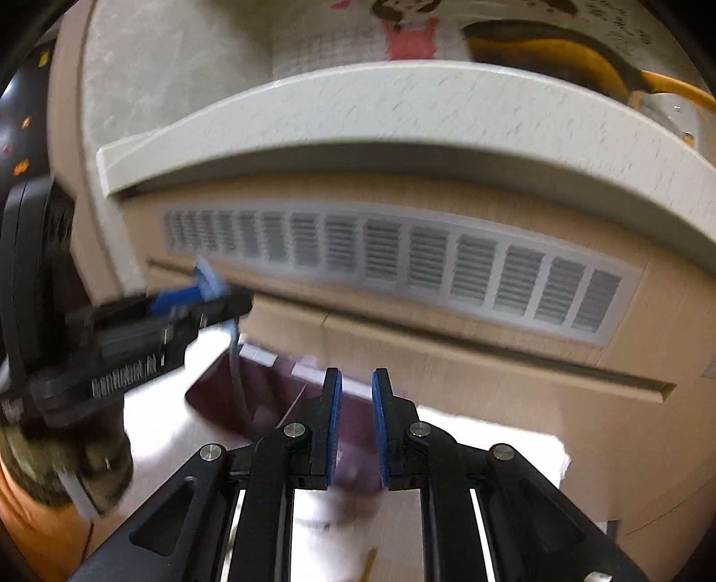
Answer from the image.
Q1. Which is the more distant of point (516, 267) and point (300, 238)?
A1. point (300, 238)

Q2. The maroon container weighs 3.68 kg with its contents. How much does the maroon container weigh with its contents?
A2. It weighs 3.68 kg with its contents.

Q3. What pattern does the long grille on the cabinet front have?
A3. It has a row of rectangular panels, each filled with narrow parallel slats.

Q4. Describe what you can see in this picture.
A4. A black two-fingered gripper points toward a maroon container below a light wood cabinet front with a vent and a pale countertop, while another black gripper reaches in from the left.

Q5. camera to the point @ (264, 394) distance pls
Measure in meters. Digits only.
A5. 0.246

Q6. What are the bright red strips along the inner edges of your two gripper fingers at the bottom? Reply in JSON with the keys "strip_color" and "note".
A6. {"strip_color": "blue", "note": "The strips along the inner edges of the gripper fingers are blue, not red."}

